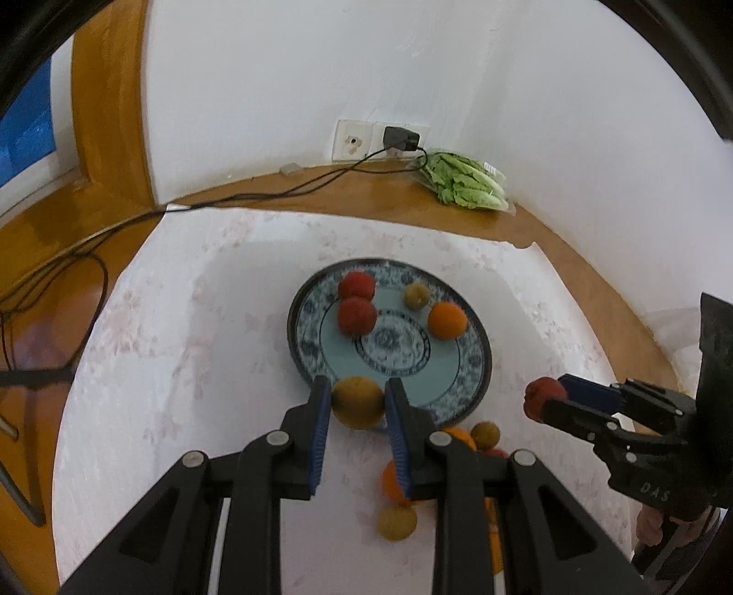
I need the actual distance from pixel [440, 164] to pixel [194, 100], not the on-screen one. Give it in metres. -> 0.445
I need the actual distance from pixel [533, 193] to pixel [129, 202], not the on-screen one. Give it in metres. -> 0.839
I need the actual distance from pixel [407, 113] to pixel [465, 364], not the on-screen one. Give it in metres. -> 0.561
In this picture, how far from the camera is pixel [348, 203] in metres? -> 0.400
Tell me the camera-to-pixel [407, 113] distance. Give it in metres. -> 0.504
